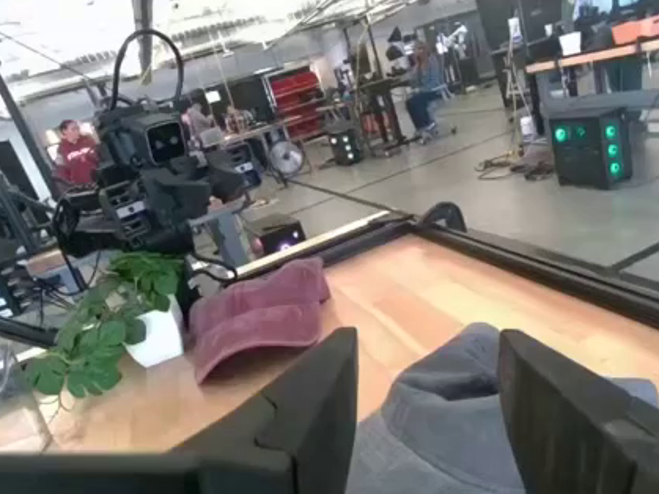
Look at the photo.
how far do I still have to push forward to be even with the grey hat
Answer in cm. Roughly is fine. I'd say 15 cm.
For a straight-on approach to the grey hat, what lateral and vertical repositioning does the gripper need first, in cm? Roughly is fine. 3 cm right and 13 cm down, then it's aligned.
